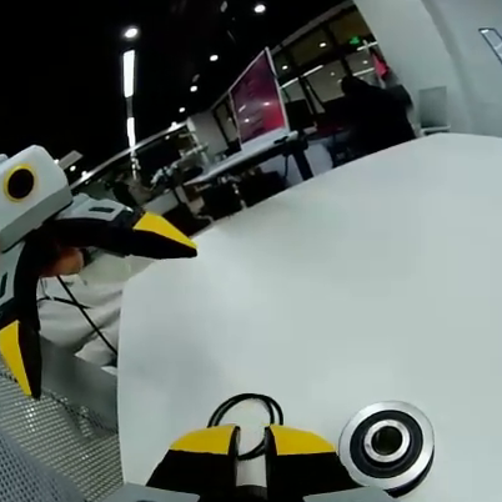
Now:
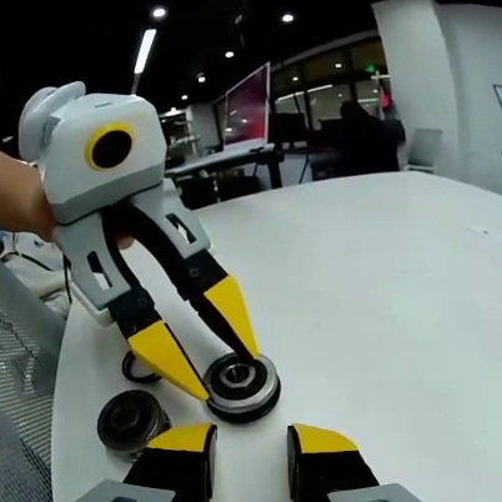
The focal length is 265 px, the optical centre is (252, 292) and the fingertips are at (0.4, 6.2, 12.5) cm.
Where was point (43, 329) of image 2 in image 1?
[89, 391]
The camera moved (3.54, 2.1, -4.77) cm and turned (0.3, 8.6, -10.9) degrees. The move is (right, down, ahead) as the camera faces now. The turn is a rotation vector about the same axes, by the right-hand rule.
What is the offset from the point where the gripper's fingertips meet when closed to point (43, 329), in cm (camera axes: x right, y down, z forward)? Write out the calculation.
Match in image 1: (89, 391)
Lens distortion: too large to triangulate
Estimated depth ≈ 22.8 cm
Right of the camera ≈ -23.6 cm
Down from the camera ≈ 4.1 cm
From the fingertips = (right, down, depth) - fingertips = (-23.6, 4.1, 22.8) - (0.4, 6.2, 12.5) = (-24.0, -2.1, 10.3) cm
Would the fingertips close on that exact spot? no
